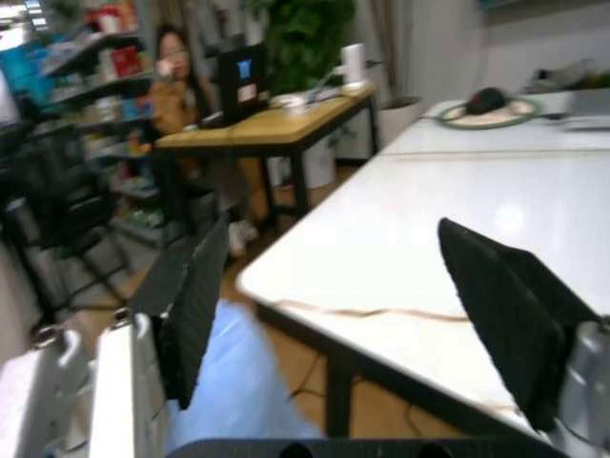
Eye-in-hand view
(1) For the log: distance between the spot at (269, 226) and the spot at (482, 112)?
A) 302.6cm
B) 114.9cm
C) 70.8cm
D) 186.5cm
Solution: D
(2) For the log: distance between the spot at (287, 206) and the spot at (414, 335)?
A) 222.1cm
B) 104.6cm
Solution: A
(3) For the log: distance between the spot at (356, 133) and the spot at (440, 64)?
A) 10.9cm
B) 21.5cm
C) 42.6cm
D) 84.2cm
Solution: D
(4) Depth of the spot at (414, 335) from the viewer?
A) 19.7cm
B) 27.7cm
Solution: B
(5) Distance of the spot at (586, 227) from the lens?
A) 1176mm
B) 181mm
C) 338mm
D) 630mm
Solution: C
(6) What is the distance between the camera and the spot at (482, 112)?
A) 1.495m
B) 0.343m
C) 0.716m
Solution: C
